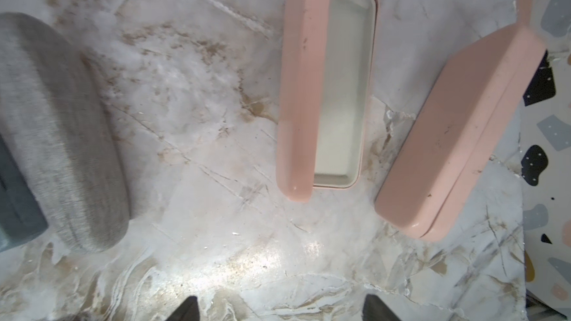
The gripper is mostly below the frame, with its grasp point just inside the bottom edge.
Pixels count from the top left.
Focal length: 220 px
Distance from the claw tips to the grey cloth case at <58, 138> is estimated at 17 cm.
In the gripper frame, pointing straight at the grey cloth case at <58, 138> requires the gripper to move up.
